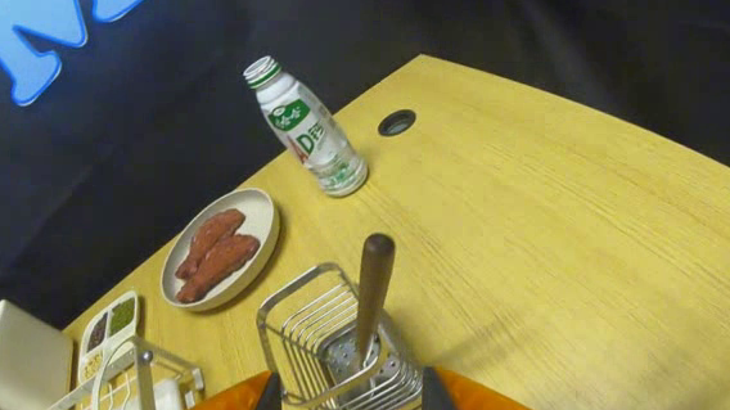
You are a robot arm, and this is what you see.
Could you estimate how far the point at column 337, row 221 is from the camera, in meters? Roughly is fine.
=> About 0.45 m.
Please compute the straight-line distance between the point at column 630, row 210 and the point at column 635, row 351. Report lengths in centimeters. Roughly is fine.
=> Around 12 cm.
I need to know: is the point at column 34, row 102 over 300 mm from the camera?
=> yes
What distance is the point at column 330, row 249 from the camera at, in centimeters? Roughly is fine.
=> 42 cm, roughly.
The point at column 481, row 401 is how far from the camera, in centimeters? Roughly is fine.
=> The camera is 11 cm from the point at column 481, row 401.
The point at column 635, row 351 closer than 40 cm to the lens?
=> yes
